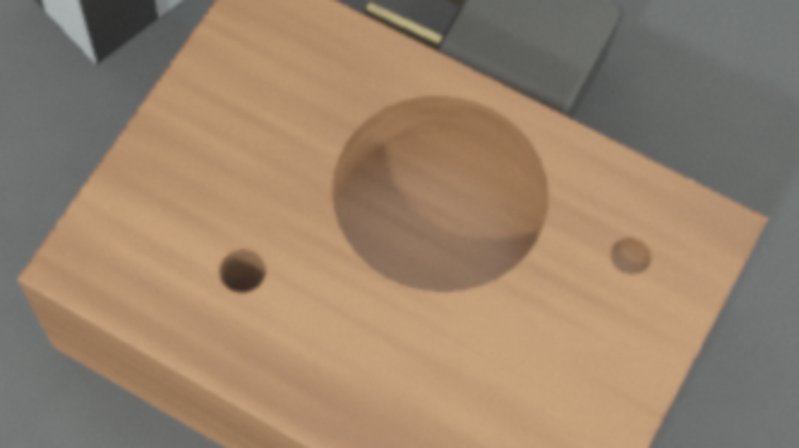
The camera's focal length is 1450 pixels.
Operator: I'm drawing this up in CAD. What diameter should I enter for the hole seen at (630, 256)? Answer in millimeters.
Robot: 7
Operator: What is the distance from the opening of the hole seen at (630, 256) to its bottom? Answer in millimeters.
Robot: 3
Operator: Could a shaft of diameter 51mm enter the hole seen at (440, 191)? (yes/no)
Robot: no
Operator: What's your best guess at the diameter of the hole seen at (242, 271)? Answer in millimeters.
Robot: 8
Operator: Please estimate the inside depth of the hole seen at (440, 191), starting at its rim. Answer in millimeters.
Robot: 15
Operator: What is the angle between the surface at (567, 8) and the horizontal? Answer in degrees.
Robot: 0
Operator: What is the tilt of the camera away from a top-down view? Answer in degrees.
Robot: 23
